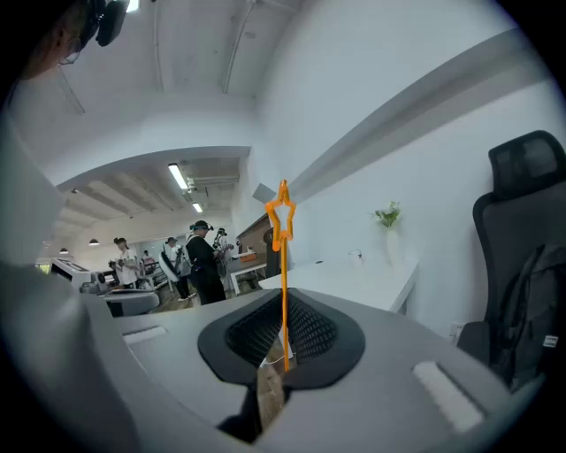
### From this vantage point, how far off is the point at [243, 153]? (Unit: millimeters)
1447 mm.

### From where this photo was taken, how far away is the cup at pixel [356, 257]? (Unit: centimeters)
70.6 cm.

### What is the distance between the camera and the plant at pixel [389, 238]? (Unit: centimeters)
52.7 cm.

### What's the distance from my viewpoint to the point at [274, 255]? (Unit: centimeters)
128.8 cm.

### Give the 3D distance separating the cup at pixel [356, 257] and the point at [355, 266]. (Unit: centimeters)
5.7 cm.

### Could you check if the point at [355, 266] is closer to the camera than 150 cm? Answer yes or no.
Yes.

